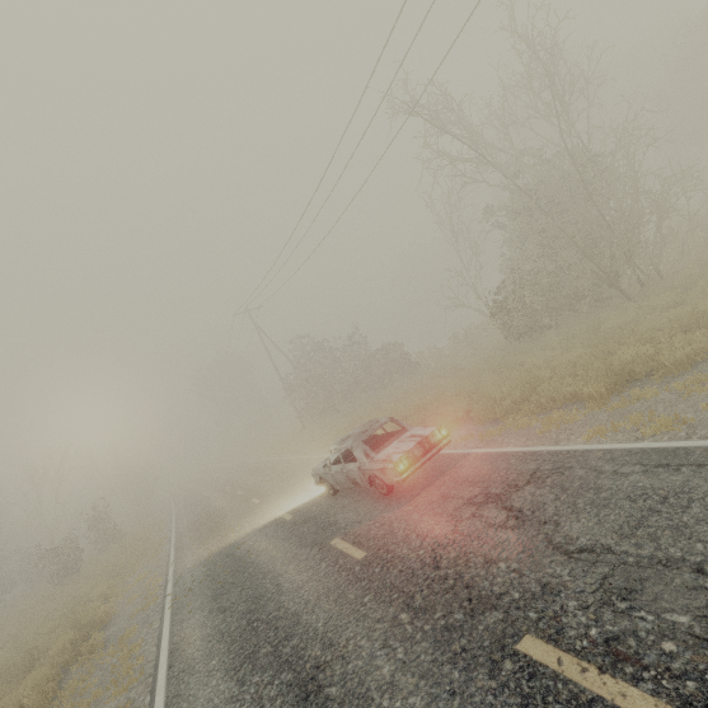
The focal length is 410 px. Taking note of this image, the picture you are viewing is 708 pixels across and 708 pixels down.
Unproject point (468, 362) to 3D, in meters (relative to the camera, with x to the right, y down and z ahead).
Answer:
(6.07, 0.54, 22.01)

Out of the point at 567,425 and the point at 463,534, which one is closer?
the point at 463,534

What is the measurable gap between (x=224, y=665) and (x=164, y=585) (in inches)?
317

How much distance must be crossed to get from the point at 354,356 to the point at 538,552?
26661 millimetres

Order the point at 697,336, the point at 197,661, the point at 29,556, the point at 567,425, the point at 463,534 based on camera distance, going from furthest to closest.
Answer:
the point at 29,556 > the point at 697,336 > the point at 567,425 > the point at 197,661 > the point at 463,534

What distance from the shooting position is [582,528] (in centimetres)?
469

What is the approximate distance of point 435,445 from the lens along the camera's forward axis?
8.70 meters

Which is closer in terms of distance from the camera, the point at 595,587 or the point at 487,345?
the point at 595,587

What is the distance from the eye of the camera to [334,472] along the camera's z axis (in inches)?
403

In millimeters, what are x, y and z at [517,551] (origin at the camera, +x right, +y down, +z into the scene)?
(1952, 2369, 4852)

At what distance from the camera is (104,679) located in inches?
316

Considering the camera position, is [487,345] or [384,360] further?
[384,360]

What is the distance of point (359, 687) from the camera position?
4041 millimetres

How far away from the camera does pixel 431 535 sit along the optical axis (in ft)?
20.5

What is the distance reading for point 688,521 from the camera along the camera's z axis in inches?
159

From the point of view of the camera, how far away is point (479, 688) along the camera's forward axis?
11.0 feet

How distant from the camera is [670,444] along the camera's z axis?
18.4 ft

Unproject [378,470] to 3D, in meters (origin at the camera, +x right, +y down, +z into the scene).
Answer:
(0.50, 2.52, 8.62)

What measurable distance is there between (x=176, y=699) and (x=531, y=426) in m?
8.25

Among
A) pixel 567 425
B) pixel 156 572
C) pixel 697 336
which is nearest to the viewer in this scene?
pixel 567 425

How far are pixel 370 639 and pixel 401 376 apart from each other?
25.7 m

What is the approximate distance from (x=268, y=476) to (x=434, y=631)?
17.8 m
